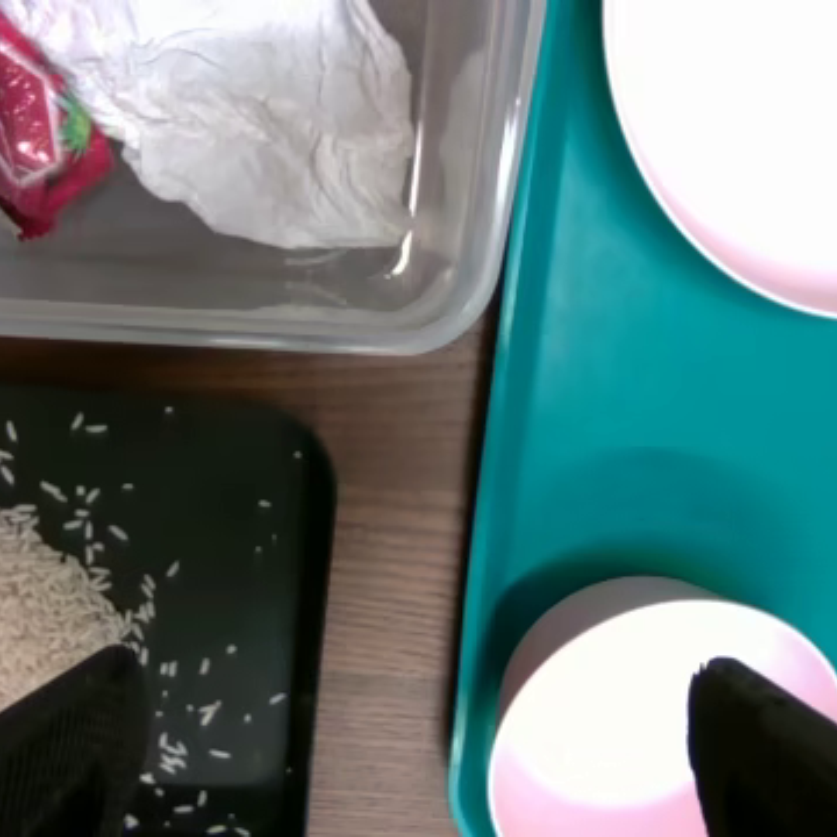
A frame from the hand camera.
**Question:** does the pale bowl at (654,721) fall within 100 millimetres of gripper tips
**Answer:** no

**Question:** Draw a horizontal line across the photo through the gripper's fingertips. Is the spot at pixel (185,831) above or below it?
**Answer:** below

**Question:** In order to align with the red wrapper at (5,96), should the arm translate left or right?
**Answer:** left

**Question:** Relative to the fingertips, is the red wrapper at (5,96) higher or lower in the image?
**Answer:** higher

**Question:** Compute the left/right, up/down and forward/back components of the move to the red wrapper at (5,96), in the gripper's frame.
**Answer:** 109 millimetres left / 62 millimetres up / 144 millimetres forward

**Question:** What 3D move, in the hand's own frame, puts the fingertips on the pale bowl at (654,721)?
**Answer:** 89 millimetres right / 157 millimetres down / 136 millimetres forward

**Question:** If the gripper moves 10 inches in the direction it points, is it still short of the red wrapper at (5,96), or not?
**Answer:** no

